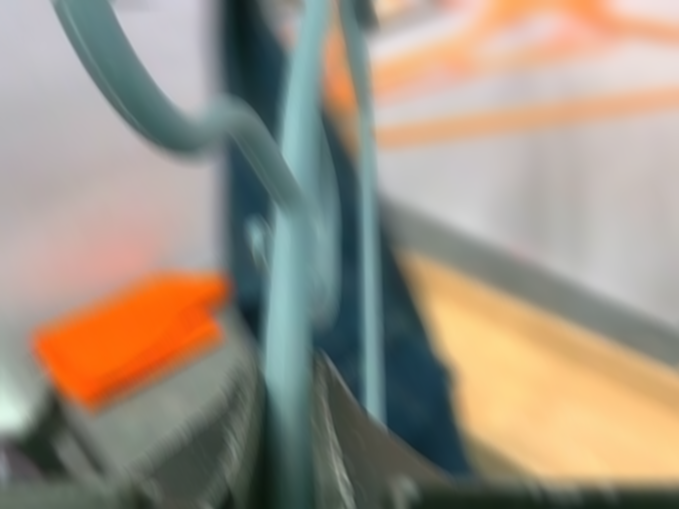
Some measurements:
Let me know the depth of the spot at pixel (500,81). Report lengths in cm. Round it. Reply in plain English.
The camera sees the spot at pixel (500,81) at a depth of 96 centimeters.
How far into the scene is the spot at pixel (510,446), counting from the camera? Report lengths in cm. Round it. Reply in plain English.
Looking through the camera, the spot at pixel (510,446) is about 74 centimeters away.
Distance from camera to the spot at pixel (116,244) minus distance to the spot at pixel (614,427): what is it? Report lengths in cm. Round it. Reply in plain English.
The distance from the camera to the spot at pixel (116,244) exceeds that to the spot at pixel (614,427) by 26 centimeters.
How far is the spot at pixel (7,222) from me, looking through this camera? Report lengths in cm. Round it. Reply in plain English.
The spot at pixel (7,222) appears at a camera distance of 88 centimeters.
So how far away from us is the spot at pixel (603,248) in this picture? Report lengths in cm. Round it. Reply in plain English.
Seen from the camera, the spot at pixel (603,248) lies at a depth of 95 centimeters.
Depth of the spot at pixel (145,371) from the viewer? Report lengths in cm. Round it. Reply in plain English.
Judging by eye, the spot at pixel (145,371) is 87 centimeters from the camera.
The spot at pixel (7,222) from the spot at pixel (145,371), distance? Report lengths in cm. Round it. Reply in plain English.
The 3D distance between the spot at pixel (7,222) and the spot at pixel (145,371) comes to 30 centimeters.
